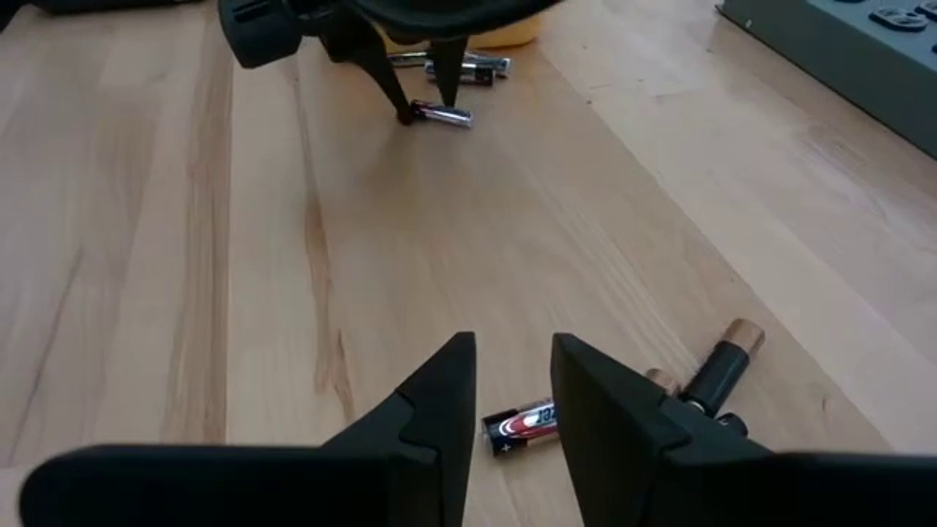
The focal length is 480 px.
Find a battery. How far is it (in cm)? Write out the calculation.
Location: (519, 426)
Edges: (516, 408), (528, 446)
Apparent span = sqrt((528 - 516)^2 + (446 - 408)^2) = 40 px
Physical span ≈ 1.3 cm
Distance = focal length * physical span / apparent span = 480 * 1.3 / 40 = 15.6 cm
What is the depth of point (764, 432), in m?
0.18
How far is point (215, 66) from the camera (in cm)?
35.3
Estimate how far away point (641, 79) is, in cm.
34.6
